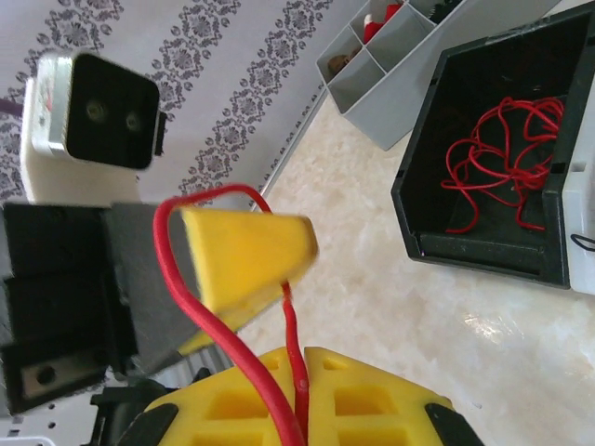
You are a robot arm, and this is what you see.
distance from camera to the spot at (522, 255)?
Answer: 239 millimeters
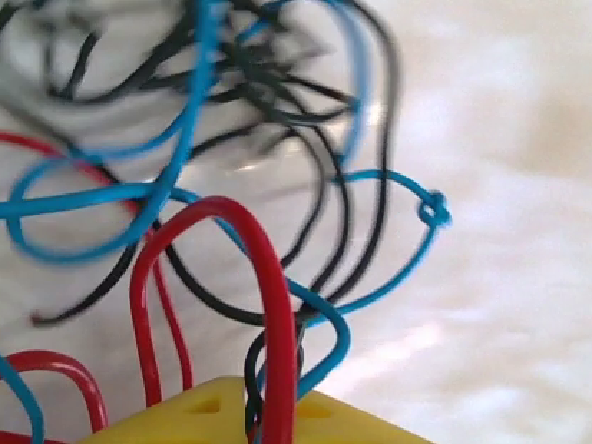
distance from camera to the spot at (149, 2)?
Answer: 110 millimeters
